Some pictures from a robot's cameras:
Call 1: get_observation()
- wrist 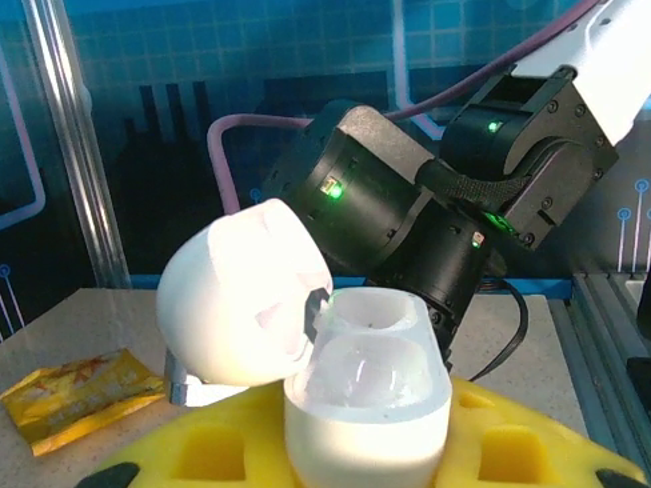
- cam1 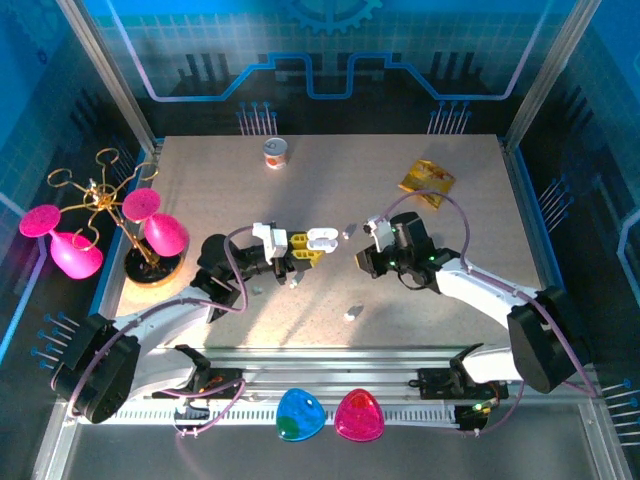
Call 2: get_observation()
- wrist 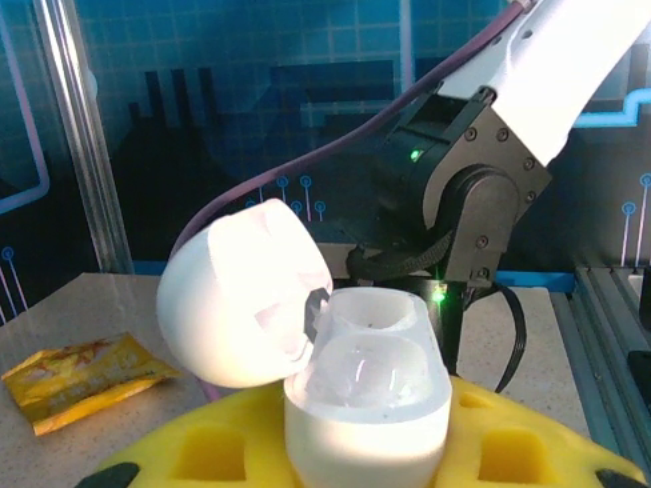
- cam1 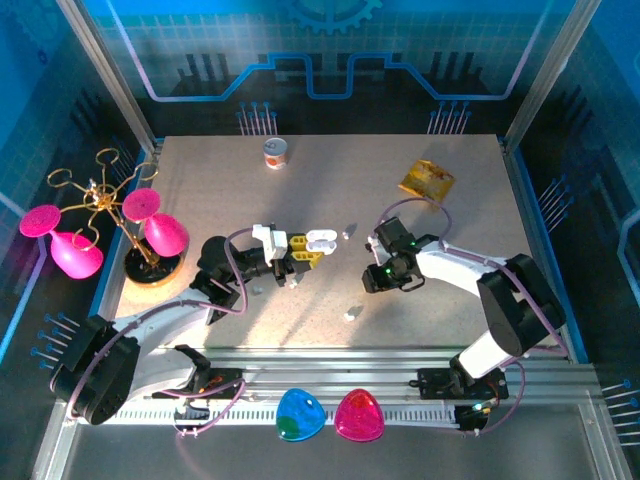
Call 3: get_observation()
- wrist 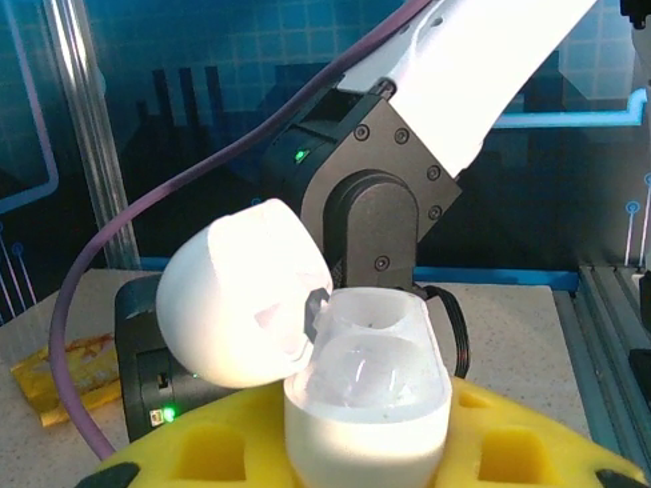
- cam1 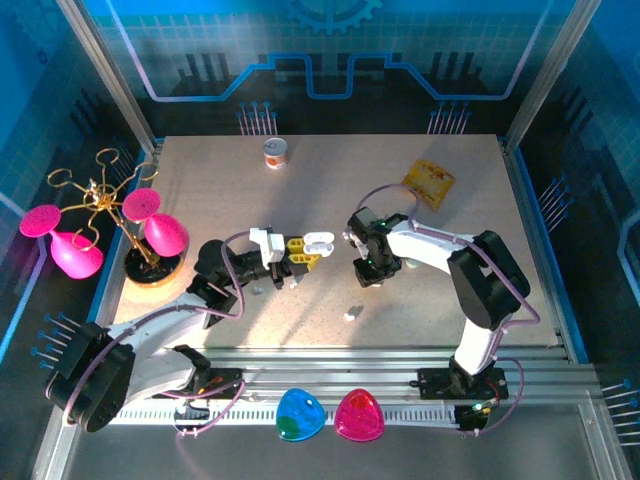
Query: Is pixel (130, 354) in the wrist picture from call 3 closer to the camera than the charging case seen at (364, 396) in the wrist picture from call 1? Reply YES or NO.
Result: NO.
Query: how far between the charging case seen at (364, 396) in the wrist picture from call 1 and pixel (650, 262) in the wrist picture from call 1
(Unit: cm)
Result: 75.1 centimetres.
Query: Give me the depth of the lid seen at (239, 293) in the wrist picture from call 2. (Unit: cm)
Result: 6.9 centimetres.
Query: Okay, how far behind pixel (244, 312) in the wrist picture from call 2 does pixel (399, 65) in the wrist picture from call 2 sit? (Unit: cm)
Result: 60.1 centimetres.
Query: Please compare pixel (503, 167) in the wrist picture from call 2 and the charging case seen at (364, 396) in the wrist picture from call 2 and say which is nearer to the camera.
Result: The charging case seen at (364, 396) in the wrist picture from call 2.
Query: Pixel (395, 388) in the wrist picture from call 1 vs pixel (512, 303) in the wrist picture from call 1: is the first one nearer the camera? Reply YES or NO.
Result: YES.
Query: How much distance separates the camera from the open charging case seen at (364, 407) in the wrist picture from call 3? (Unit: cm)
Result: 6.4 centimetres.
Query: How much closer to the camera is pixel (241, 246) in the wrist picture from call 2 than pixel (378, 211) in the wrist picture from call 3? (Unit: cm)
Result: 11.6 centimetres.
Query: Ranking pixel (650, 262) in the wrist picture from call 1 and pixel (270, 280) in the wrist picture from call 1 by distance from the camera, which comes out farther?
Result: Pixel (650, 262) in the wrist picture from call 1.
